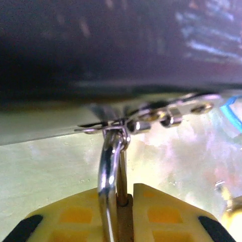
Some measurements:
How far is the surface at (181, 166) to the surface at (41, 220) (meters)? Answer in a sentence.
I get 0.124m.
Which is farther from the spot the photo was taken from, the surface at (181, 166) or the surface at (8, 158)? Answer in a sentence.
That's the surface at (181, 166).
What distance separates the surface at (138, 214) from the camera (meters)? Answer in a sentence.
I'd say 0.064m.
